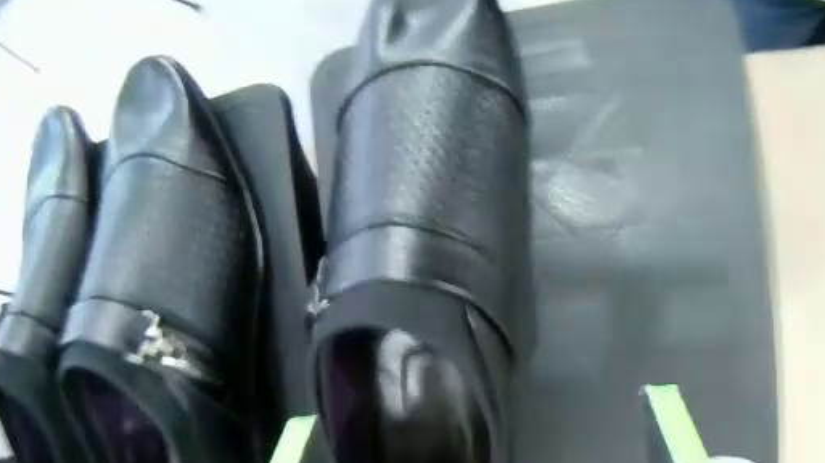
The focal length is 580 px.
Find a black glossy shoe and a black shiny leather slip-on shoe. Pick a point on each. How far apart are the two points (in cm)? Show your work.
Black glossy shoe: pixel (158, 330), depth: about 22.4 cm
Black shiny leather slip-on shoe: pixel (415, 309), depth: about 17.3 cm
Difference across the image: about 12.0 cm
Depth difference = 22.4 - 17.3 = 5.1 cm
Straight-line distance = sqrt(difference across the image^2 + depth difference^2) = sqrt(12.0^2 + 5.1^2) = 13.0 cm
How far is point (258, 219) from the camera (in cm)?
28.3
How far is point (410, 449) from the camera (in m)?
0.200
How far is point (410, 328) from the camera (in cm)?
17.0
